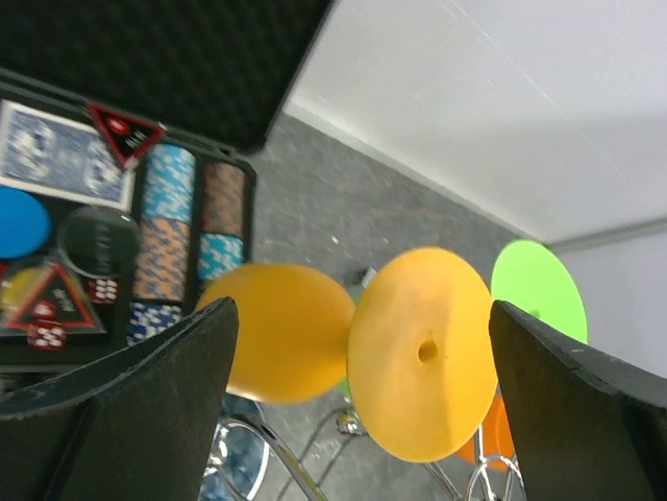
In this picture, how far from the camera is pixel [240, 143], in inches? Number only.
18.3
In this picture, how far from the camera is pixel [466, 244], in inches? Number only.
31.5
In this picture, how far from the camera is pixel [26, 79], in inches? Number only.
14.1
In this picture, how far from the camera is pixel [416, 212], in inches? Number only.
28.5
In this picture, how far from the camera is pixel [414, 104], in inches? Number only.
24.3
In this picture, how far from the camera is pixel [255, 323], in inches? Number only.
8.7
